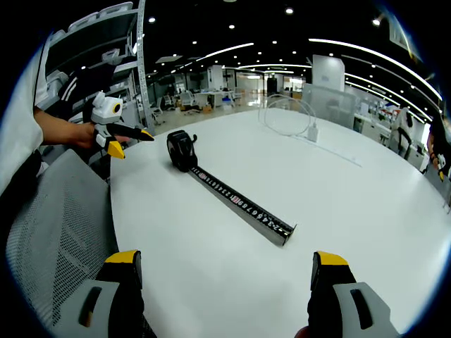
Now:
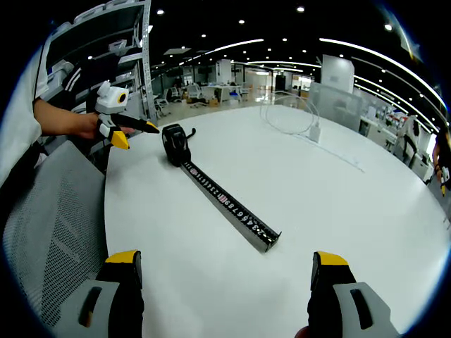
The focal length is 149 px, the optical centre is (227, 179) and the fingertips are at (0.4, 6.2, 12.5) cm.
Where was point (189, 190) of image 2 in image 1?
[199, 193]
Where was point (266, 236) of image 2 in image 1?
[281, 231]
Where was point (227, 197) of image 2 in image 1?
[240, 198]
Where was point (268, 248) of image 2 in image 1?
[285, 241]
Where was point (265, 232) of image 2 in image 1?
[280, 226]
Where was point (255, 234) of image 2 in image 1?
[271, 229]
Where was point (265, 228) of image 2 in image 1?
[280, 223]
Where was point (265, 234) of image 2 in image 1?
[281, 229]
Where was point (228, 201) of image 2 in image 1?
[241, 201]
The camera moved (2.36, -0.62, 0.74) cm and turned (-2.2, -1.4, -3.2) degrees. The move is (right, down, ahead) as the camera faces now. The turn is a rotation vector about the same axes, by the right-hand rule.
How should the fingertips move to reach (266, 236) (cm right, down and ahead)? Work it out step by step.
In image 1: (281, 231)
Lens distortion: too large to triangulate
Depth ≈ 16.6 cm
Right of the camera ≈ 4.6 cm
Down from the camera ≈ 6.9 cm
From the fingertips = (right, down, depth) - fingertips = (4.6, 6.9, 16.6) - (0.4, 6.2, 12.5) = (4.2, 0.7, 4.1) cm
Would the fingertips close on that exact spot? no
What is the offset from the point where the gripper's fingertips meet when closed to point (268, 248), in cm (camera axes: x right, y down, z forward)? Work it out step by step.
In image 1: (285, 241)
Lens distortion: too large to triangulate
Depth ≈ 15.8 cm
Right of the camera ≈ 4.7 cm
Down from the camera ≈ 8.2 cm
From the fingertips = (right, down, depth) - fingertips = (4.7, 8.2, 15.8) - (0.4, 6.2, 12.5) = (4.3, 2.0, 3.3) cm
Would the fingertips close on that exact spot? no
